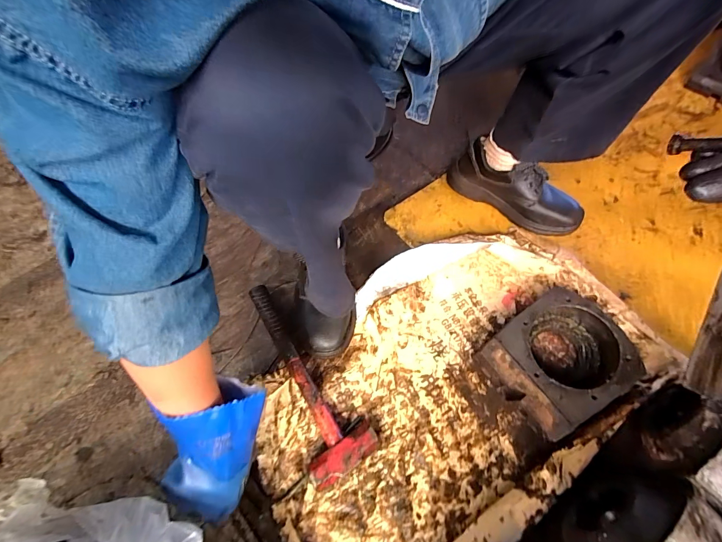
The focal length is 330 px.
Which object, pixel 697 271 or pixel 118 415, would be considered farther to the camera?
pixel 697 271

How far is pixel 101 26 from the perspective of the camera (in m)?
0.140

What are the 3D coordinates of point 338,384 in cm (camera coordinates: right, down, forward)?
(-3.7, 18.4, 53.9)

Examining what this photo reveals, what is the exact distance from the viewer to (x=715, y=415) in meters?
0.358

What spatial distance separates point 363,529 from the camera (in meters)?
0.452

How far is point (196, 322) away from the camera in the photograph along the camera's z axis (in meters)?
0.307

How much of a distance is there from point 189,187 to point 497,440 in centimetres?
52.0

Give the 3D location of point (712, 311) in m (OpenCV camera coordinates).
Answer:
(0.338, 0.040, 0.325)

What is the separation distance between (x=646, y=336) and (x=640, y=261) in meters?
0.181

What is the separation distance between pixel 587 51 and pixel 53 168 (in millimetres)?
480

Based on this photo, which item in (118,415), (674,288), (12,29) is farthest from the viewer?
(674,288)

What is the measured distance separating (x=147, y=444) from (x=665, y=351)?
0.822 m

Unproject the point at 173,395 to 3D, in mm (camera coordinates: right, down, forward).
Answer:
(-192, 128, 339)

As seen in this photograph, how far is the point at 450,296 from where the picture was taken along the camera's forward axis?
59.8 cm

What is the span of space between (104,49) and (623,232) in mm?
825

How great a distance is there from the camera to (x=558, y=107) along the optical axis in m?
0.445

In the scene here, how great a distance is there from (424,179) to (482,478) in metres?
0.573

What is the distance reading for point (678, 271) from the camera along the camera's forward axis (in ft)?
2.067

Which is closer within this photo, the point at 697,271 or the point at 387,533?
the point at 387,533

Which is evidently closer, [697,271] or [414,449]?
[414,449]

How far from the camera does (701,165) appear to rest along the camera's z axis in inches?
12.15

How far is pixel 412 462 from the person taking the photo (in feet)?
1.587

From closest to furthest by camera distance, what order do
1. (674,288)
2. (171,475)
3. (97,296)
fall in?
(97,296) < (171,475) < (674,288)
